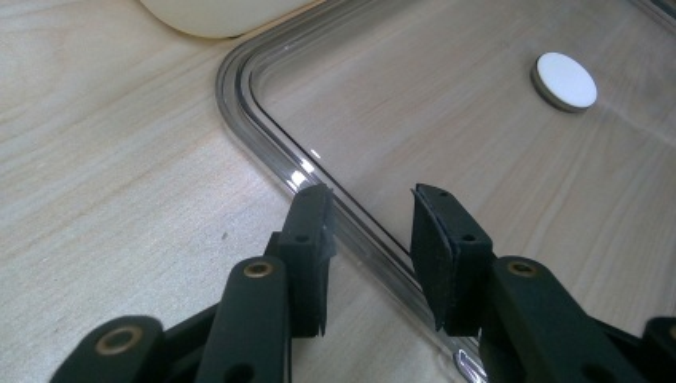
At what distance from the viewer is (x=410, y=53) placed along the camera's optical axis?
0.537 feet

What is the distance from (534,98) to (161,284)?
0.18 m

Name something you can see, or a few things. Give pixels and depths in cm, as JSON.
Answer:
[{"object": "disc", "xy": [565, 80], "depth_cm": 17.8}]

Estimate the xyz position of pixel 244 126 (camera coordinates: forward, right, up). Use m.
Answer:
(0.124, -0.033, 0.023)

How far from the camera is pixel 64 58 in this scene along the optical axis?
11.6 centimetres

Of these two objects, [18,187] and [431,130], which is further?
[431,130]

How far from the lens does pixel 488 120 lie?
0.16m

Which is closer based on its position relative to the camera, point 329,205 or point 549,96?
point 329,205

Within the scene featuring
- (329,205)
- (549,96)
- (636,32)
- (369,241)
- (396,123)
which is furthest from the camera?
(636,32)

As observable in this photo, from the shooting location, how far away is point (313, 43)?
14.9cm

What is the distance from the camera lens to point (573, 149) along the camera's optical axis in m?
0.17

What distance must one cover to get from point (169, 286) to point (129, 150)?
46mm

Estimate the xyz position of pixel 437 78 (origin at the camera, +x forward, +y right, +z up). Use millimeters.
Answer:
(162, 47, 53)

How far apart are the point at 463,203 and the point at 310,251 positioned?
3.40 inches

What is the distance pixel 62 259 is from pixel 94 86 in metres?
0.06

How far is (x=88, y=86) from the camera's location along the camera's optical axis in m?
0.11

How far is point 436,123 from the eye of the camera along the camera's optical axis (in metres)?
0.15

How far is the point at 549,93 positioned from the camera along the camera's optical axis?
17.4 cm
